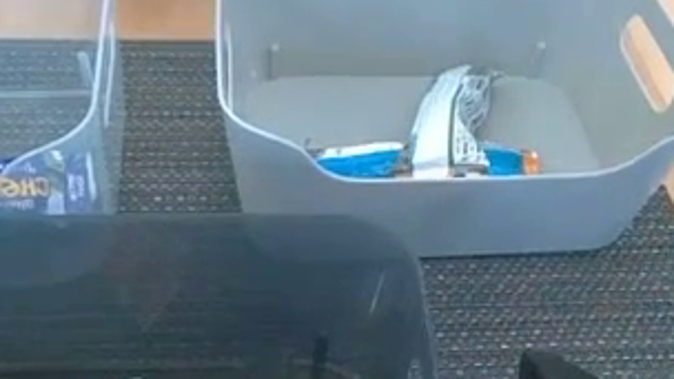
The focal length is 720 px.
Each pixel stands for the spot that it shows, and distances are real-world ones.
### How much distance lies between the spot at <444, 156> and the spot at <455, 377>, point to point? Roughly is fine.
approximately 3 in

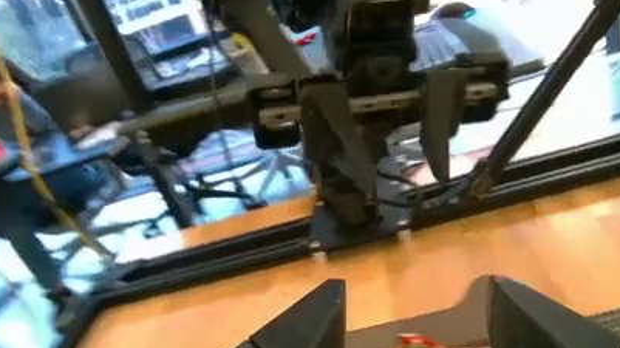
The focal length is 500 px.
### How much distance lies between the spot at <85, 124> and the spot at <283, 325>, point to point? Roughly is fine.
approximately 93 in

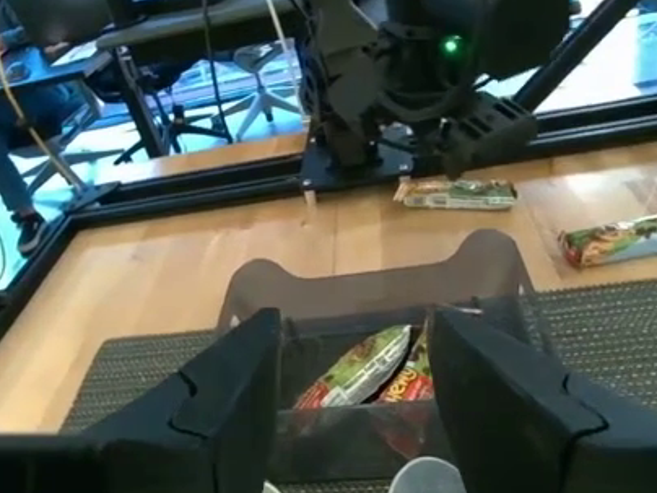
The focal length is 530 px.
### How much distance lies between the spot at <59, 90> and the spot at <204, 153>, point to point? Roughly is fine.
approximately 86 in

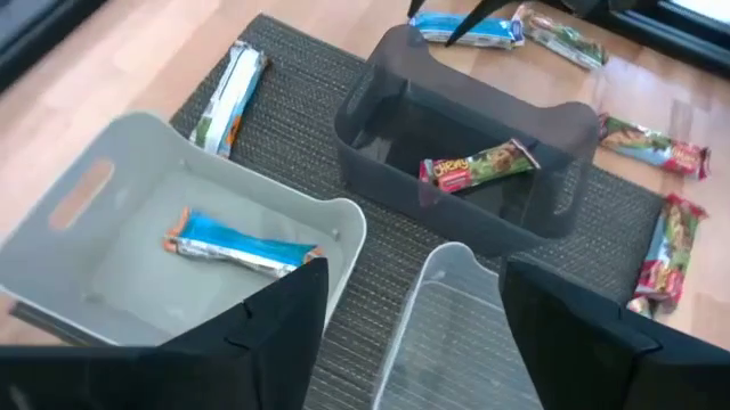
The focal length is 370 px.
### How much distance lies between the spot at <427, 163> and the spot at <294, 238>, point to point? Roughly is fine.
approximately 6 in

